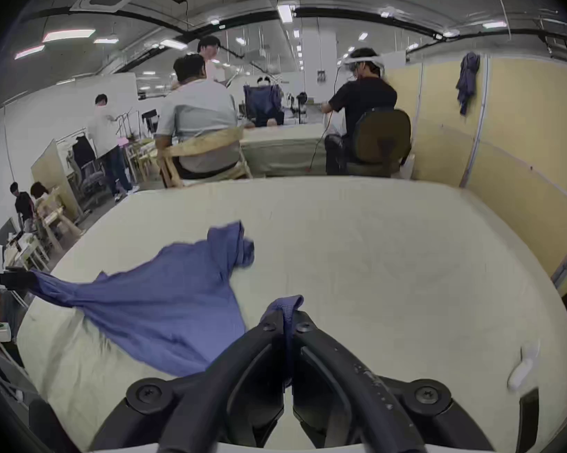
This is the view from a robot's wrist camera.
[INFO] extra depth of pixel (466, 207) over pixel (441, 282): 23.8 cm
[INFO] pixel (359, 295) distance from lens: 35.5 cm
[INFO] pixel (390, 140) z-depth: 103.1 cm
[INFO] pixel (419, 132) range from camera: 160.0 cm
